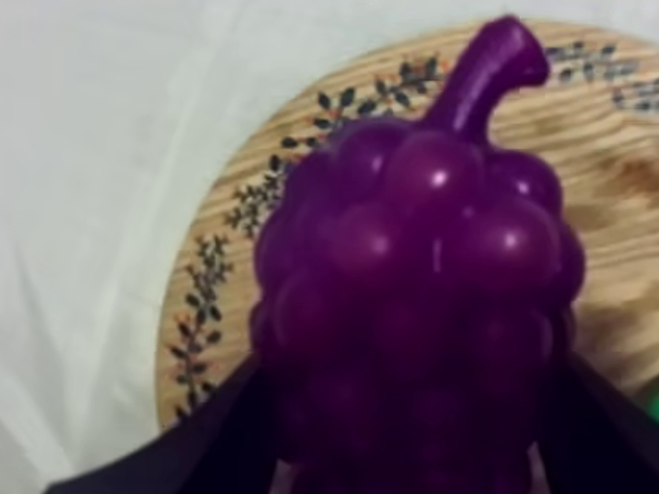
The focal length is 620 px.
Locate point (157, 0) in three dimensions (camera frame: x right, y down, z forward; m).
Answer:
(-0.098, -0.136, 0.313)

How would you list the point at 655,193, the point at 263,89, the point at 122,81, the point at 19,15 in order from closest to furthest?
the point at 655,193 → the point at 263,89 → the point at 122,81 → the point at 19,15

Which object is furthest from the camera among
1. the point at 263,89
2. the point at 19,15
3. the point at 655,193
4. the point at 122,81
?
the point at 19,15

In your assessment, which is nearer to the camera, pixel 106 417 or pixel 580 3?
pixel 580 3

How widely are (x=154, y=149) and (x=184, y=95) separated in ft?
0.103

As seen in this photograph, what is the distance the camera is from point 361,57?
0.852 feet

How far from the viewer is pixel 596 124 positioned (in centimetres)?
23.2

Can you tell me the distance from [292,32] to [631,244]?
7.29 inches

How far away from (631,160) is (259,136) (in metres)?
0.162

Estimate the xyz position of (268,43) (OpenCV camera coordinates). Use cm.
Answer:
(-3.1, -10.0, 29.0)

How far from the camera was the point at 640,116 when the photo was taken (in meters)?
0.225

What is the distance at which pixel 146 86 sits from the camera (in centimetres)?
31.0

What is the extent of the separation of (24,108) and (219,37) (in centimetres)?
14.0

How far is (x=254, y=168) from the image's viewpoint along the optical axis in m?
0.273

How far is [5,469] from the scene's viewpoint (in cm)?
32.6

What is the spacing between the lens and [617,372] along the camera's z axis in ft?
0.755

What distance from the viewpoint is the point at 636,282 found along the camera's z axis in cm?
23.0

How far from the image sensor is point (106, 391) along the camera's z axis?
0.305 meters

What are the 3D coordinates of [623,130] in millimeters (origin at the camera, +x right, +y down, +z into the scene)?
(120, -48, 228)

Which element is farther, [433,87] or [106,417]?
[106,417]

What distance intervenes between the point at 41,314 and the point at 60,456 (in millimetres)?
82

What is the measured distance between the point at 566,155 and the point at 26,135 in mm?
301

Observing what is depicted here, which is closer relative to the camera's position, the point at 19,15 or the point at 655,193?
the point at 655,193
